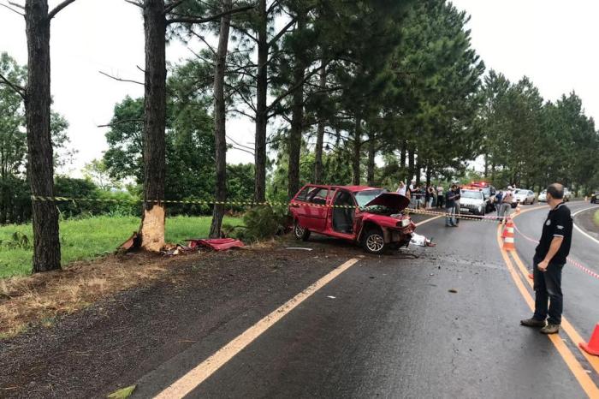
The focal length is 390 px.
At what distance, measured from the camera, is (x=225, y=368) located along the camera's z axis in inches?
140

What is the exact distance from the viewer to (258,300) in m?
5.46

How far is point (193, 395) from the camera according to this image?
3.12 meters

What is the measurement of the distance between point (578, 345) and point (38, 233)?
783 centimetres

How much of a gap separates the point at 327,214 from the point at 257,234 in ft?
7.25

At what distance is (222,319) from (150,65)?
5684 millimetres

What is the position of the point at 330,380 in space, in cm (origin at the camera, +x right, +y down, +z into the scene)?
(28, 160, 345)

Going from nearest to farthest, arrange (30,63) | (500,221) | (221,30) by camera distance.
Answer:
(30,63)
(221,30)
(500,221)

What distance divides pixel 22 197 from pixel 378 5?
36.4m

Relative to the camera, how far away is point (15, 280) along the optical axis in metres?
5.84

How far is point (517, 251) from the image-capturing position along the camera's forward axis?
11.2 metres

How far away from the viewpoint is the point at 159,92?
317 inches

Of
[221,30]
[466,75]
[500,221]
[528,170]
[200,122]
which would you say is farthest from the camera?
[528,170]

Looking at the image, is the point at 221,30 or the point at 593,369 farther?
the point at 221,30

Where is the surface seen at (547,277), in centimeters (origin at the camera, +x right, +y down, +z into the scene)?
(312, 99, 493)

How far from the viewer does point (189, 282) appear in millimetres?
6148

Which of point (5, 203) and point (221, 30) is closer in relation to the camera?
point (221, 30)

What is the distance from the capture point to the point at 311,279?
22.2 feet

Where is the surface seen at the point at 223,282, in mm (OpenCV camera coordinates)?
(-1221, 1332, 6309)

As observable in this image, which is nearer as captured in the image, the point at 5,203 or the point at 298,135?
the point at 298,135

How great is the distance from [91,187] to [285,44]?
30684 millimetres

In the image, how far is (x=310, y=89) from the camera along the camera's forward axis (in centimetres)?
1285

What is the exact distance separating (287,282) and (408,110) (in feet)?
27.0
